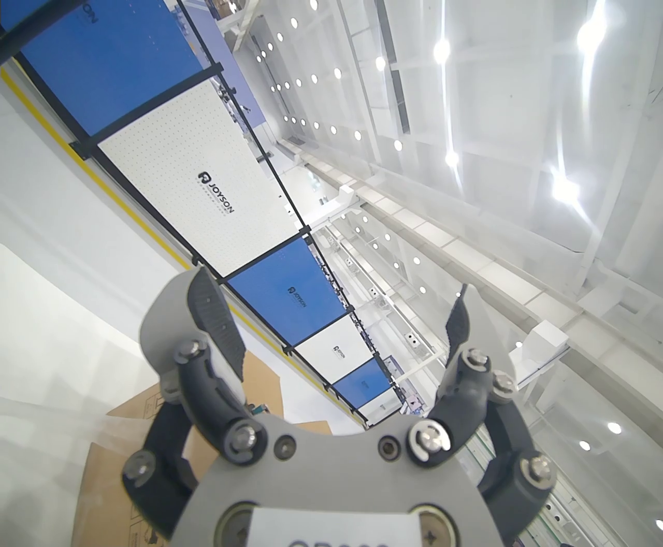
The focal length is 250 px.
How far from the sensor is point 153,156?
1.823 metres

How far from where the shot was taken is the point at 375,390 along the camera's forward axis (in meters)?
5.053

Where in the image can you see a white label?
(337, 529)

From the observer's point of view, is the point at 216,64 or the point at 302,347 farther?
the point at 302,347

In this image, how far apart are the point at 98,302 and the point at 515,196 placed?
21.394 feet

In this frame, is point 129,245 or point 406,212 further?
point 406,212

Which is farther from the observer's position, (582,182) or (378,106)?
(378,106)

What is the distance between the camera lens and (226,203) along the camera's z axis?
87.05 inches

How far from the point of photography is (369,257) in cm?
872.3

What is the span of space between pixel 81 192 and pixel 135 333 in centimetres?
99.9

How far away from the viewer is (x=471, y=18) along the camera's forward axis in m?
3.945

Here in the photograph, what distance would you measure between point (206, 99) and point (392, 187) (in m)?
6.848

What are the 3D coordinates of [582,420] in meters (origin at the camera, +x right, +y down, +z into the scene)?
(5.446, 3.312, 5.017)

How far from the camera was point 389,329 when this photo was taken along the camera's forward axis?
779.3 centimetres

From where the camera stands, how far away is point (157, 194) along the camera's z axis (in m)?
1.963

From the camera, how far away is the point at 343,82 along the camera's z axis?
6.882m

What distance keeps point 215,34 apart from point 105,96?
609.6cm

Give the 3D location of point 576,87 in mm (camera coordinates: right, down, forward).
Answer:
(3626, -2844, 3345)
